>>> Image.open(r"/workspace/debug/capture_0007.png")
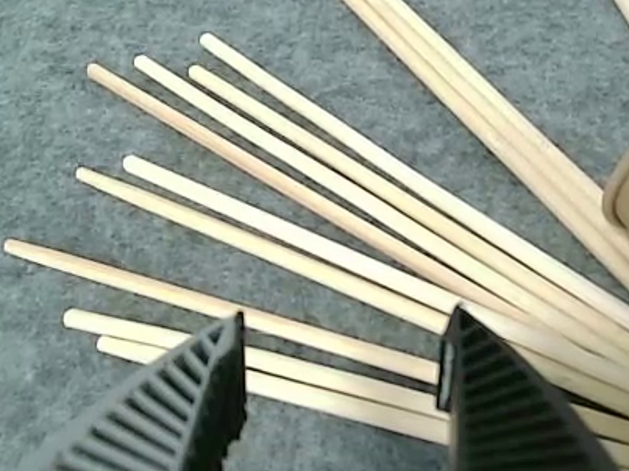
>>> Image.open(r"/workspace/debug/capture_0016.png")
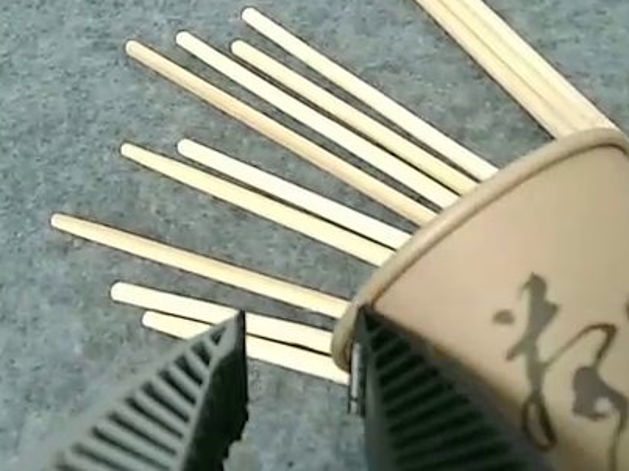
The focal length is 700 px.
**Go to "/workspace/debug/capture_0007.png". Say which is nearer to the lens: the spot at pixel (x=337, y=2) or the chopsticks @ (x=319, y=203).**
The chopsticks @ (x=319, y=203).

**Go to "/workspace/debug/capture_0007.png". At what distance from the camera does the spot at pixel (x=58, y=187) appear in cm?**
Around 22.9 cm.

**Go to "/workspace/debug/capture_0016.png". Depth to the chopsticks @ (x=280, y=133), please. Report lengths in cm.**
Around 22.2 cm.

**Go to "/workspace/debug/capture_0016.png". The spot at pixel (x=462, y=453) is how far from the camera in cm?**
Around 8.7 cm.

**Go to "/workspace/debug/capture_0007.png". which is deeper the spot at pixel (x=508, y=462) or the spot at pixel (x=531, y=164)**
The spot at pixel (x=531, y=164).

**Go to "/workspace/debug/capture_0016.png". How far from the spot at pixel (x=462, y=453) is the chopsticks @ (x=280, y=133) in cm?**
Around 15.0 cm.

